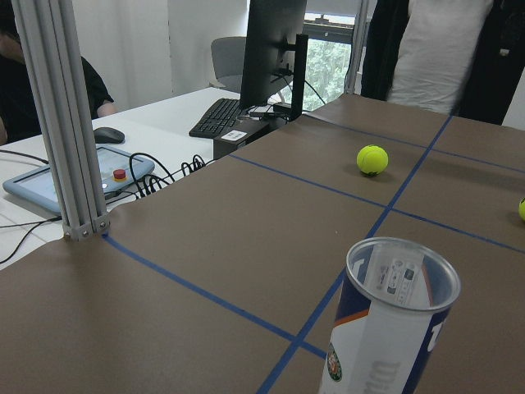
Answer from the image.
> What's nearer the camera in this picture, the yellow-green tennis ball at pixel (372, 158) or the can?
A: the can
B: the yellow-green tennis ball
A
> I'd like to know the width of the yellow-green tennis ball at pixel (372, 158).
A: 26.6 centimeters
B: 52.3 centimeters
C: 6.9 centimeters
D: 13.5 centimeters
C
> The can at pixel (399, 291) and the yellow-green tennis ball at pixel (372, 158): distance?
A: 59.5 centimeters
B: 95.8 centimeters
A
